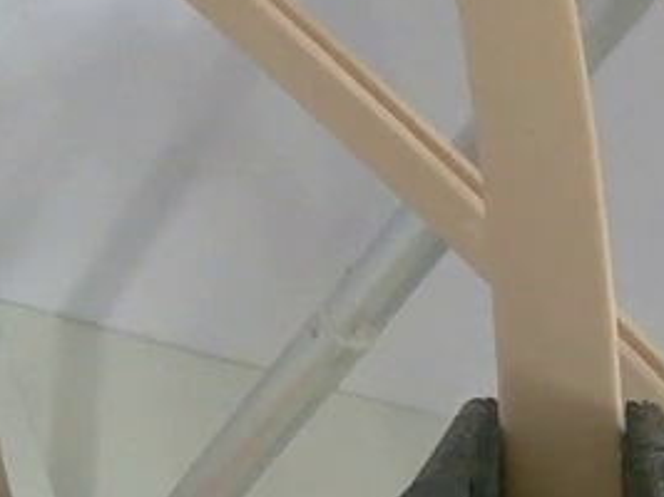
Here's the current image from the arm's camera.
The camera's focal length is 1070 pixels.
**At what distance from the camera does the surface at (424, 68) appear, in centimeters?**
60.3 centimeters

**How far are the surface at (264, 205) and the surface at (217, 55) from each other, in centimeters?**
10.5 centimeters

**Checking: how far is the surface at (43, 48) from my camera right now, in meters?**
0.574 meters

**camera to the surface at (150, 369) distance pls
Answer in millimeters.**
702 millimeters

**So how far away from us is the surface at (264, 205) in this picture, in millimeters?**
659 millimeters

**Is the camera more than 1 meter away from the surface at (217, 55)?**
No

